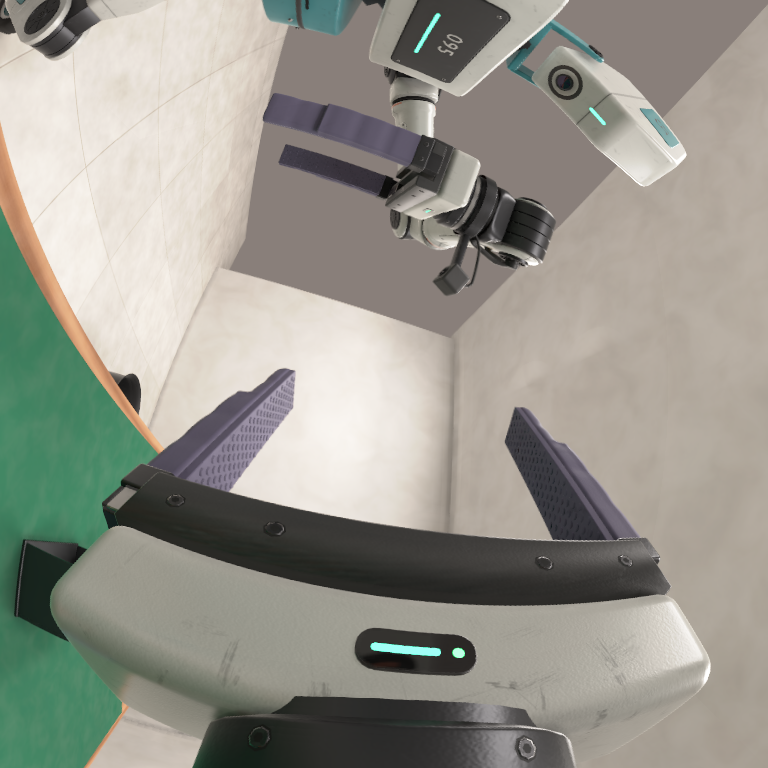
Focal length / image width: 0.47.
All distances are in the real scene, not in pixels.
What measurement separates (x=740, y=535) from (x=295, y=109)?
6.611 feet

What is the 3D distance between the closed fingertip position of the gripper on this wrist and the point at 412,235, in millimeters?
453

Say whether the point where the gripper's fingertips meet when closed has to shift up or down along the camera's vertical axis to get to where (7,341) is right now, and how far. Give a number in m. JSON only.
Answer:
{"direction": "up", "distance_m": 0.056}

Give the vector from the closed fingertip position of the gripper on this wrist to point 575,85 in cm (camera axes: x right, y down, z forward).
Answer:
(22.4, -38.1, 8.5)

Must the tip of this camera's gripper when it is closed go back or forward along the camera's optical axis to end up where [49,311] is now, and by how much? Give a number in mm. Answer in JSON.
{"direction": "forward", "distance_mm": 74}

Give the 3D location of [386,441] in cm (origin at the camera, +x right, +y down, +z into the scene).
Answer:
(2.5, 56.8, 354.8)

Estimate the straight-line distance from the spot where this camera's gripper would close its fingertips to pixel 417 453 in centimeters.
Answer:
349.5

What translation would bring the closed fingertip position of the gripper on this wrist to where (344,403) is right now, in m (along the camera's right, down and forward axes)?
(-0.401, 0.178, 3.343)

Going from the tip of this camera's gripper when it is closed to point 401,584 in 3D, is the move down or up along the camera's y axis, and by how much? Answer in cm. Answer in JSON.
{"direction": "down", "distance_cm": 2.3}

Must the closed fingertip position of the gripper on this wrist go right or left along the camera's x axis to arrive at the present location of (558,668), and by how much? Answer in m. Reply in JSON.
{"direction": "right", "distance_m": 0.017}

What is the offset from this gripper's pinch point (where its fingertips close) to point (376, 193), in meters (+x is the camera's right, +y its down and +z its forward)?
(-0.020, -0.227, 0.160)

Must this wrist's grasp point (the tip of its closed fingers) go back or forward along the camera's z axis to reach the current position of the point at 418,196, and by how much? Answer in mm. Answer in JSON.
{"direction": "forward", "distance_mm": 79}

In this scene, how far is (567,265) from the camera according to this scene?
2.66m

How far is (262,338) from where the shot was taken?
350.4 centimetres

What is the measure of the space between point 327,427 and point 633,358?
2633 millimetres

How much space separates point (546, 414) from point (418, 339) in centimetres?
202.5

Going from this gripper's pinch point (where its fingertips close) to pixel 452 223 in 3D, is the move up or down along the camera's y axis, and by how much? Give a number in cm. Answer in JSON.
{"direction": "up", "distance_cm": 16.8}

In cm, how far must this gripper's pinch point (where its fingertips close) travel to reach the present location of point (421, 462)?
349.2

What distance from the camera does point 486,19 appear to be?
0.23 m

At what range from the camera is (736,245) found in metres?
1.19
